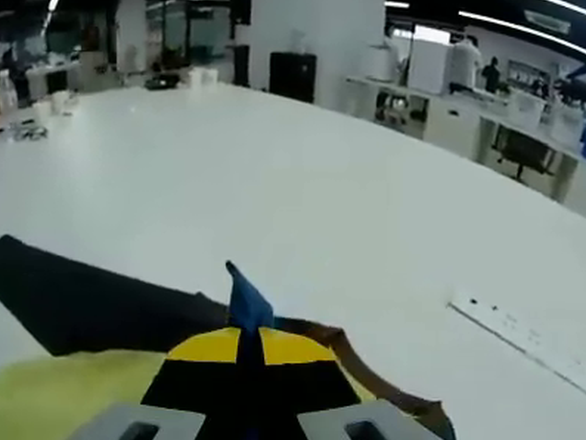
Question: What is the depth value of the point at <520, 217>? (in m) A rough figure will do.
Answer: 0.53 m

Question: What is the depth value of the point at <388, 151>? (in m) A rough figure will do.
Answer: 0.76 m

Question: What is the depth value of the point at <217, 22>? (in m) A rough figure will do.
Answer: 4.97 m

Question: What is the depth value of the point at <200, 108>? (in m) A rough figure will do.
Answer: 0.97 m

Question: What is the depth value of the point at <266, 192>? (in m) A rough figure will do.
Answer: 0.51 m

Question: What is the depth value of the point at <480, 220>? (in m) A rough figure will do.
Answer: 0.51 m

